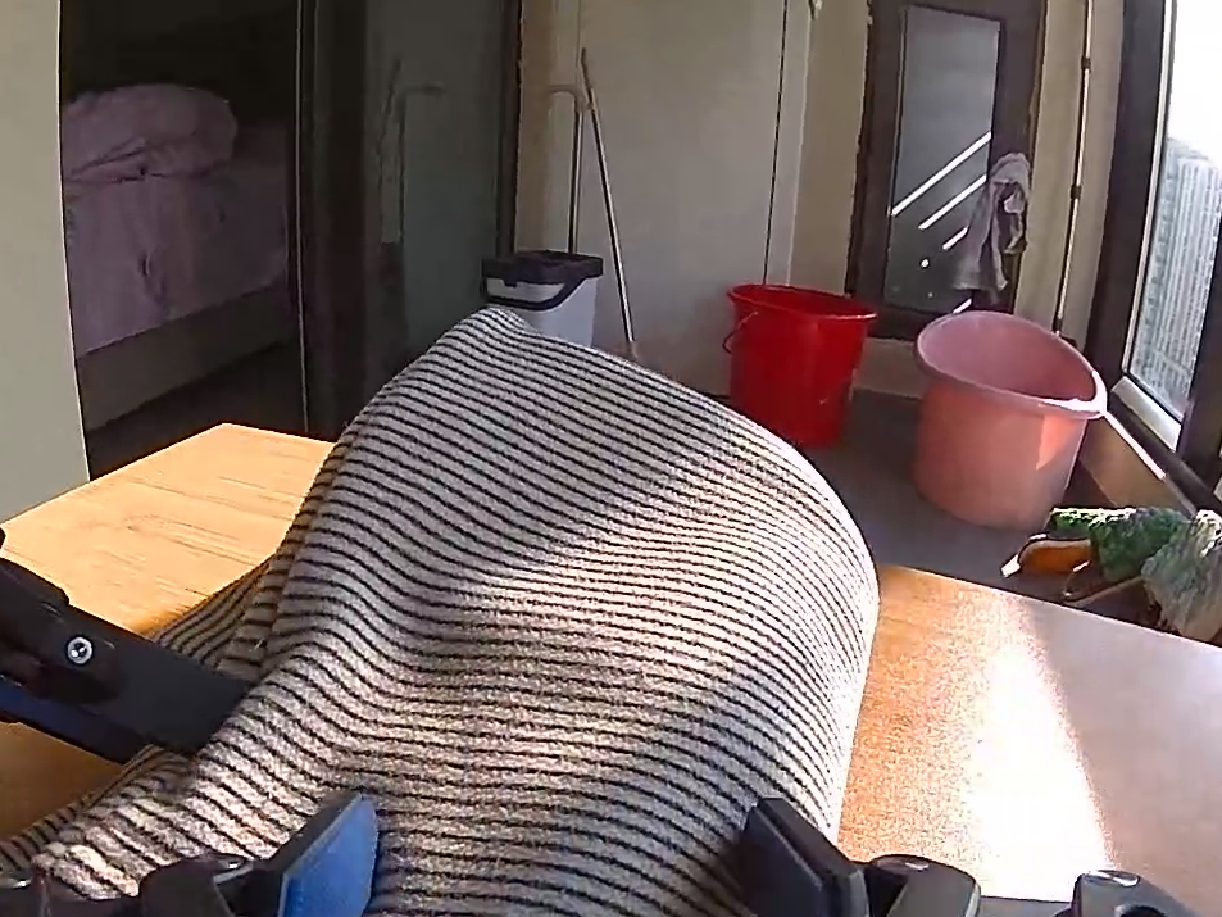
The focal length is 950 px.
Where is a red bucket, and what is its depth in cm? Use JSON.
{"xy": [799, 340], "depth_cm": 198.4}
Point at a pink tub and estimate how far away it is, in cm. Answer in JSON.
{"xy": [1012, 398], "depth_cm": 164.9}
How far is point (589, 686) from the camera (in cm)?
15.9
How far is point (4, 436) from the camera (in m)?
0.782
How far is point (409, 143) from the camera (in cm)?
201.3
